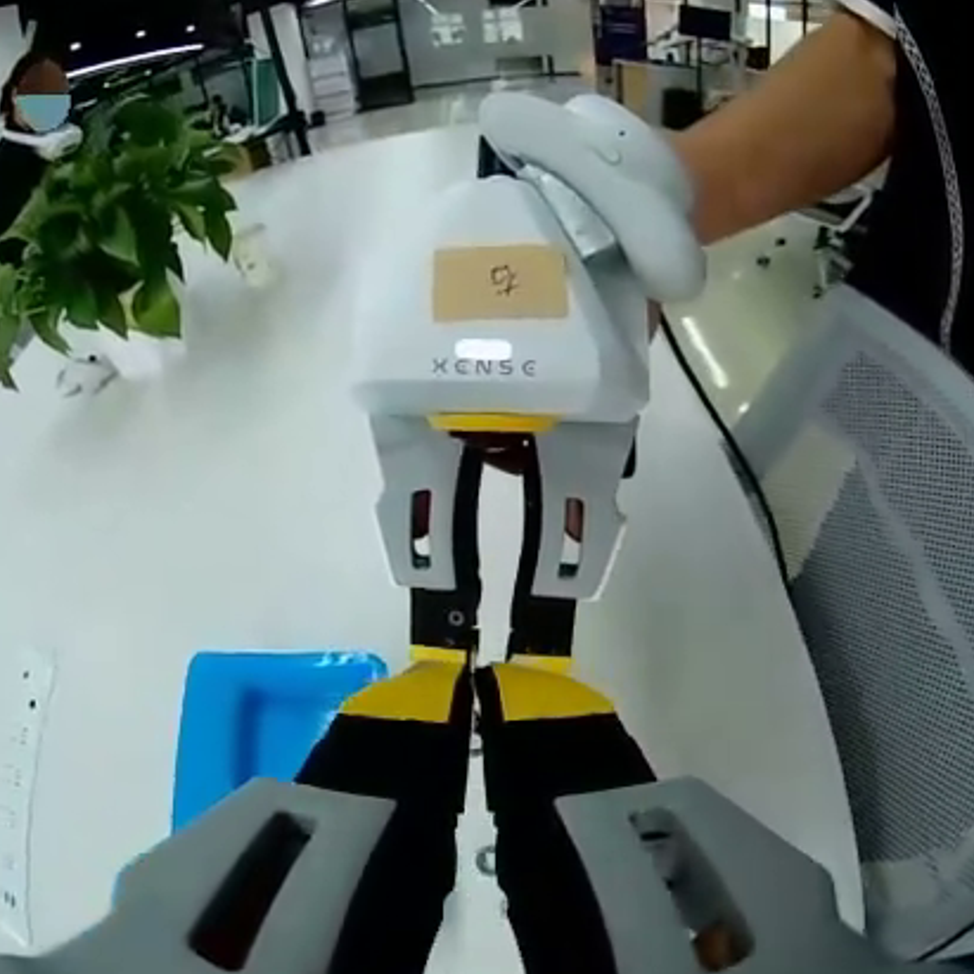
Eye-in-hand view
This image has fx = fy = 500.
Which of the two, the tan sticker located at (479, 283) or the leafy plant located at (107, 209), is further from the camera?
the leafy plant
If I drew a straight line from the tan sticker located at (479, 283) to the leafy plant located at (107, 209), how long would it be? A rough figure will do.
approx. 49 centimeters
